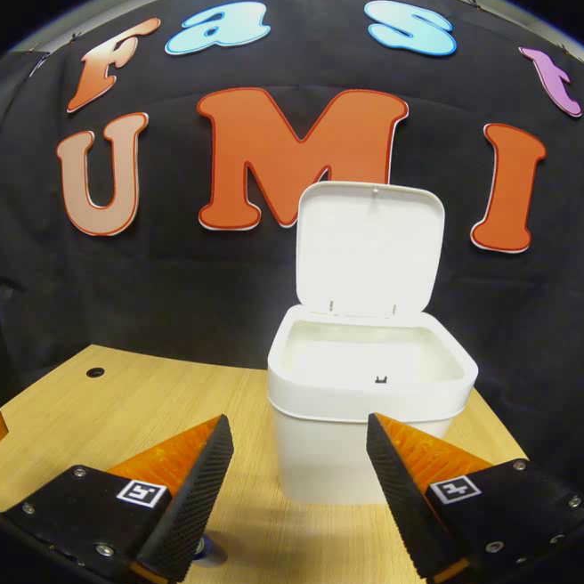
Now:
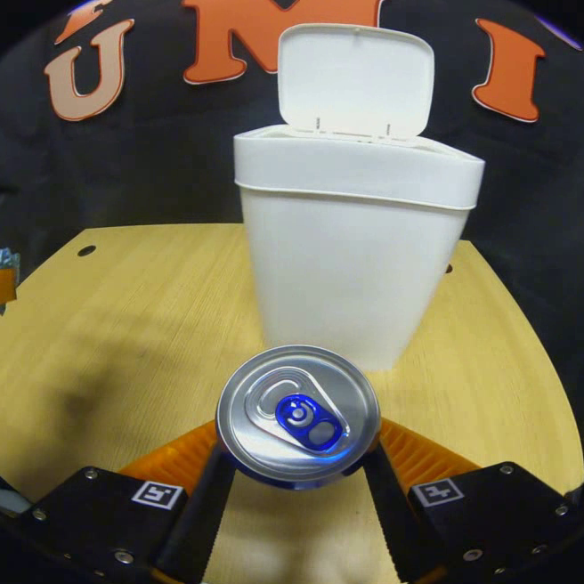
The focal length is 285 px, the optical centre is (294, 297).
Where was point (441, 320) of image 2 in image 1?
hidden
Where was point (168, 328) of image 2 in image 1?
hidden
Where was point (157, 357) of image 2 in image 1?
hidden
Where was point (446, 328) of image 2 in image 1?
hidden
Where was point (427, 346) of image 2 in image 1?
hidden
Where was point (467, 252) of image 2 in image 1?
hidden
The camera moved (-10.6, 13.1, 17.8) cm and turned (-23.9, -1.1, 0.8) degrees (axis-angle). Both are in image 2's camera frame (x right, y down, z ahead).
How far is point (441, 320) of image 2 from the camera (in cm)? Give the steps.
In image 1: hidden, so can't triangulate
Depth by eye ≈ 35.9 cm
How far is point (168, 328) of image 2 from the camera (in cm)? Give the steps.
In image 1: hidden, so can't triangulate
Depth by eye ≈ 33.5 cm
